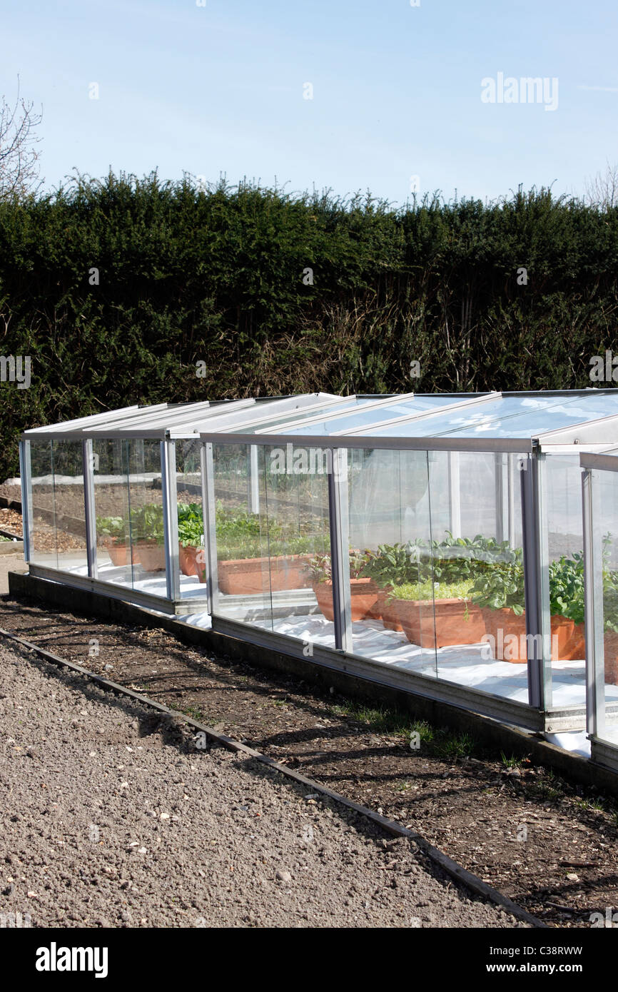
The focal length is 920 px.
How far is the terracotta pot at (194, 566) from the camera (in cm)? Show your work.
Edge pixels: (199, 547), (199, 582)
Real size: about 36.5 cm
Apparent size = 582 - 547 = 35 px
Distance from the camera = focal length * real size / apparent size = 920 * 36.5 / 35 = 959.4 cm
